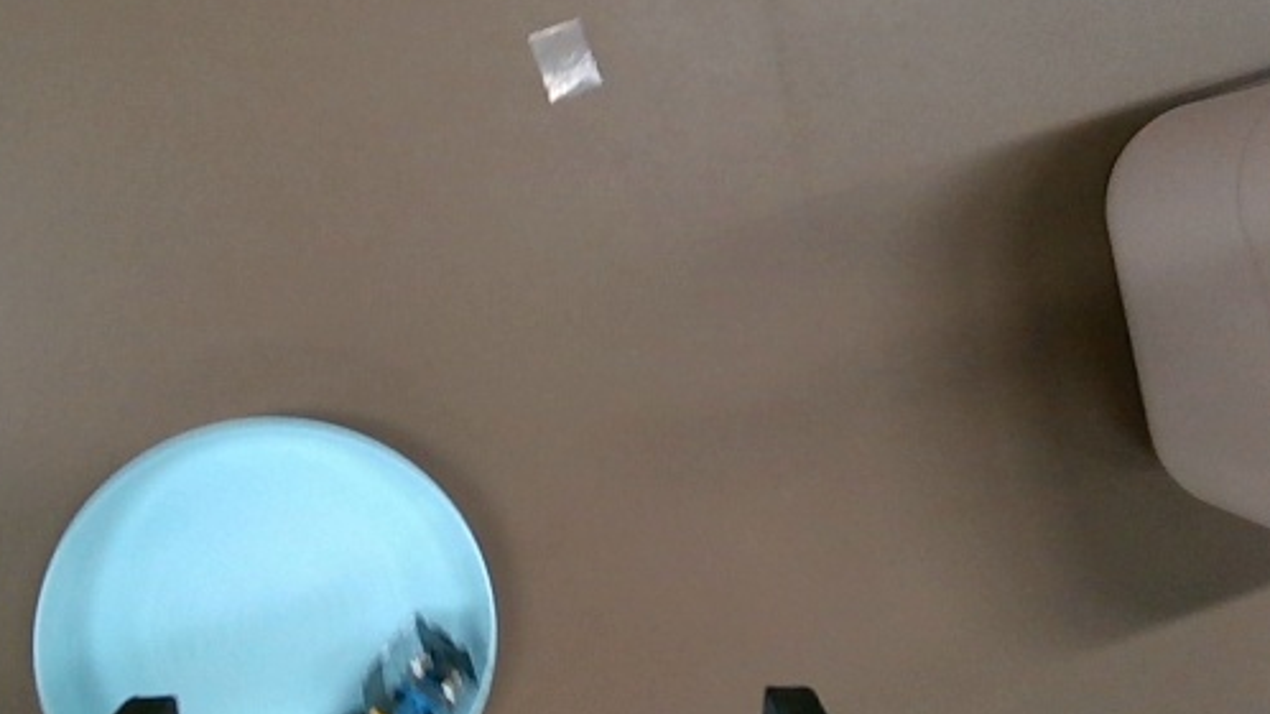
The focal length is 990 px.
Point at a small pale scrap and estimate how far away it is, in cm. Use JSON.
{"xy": [564, 59], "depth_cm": 42.5}
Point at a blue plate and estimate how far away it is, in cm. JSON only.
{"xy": [215, 610], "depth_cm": 42.0}
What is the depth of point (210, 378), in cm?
41.3
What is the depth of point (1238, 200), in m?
0.365
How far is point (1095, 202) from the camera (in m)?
0.470
